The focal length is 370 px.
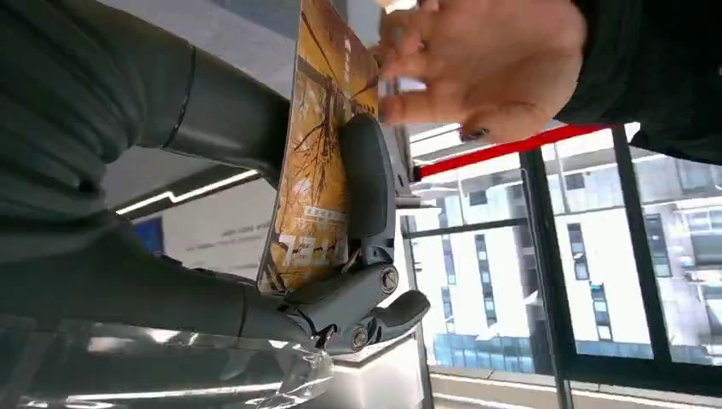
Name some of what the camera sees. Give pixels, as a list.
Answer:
- card (319, 153)

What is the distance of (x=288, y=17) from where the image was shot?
5.726 ft

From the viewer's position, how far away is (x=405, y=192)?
1331 millimetres
